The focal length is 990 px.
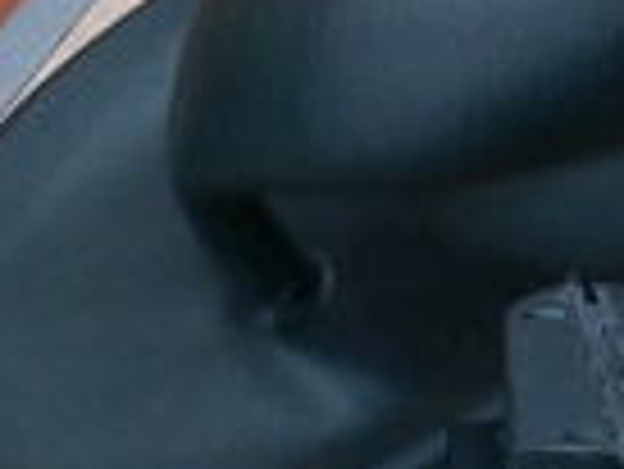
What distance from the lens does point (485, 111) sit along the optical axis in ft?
0.350

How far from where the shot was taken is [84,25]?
8.76 inches

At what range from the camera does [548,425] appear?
0.077 m

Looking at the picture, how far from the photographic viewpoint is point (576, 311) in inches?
3.84

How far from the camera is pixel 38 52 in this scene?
21.7cm

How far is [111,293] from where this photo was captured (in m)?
0.164

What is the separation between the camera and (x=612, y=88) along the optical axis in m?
0.103
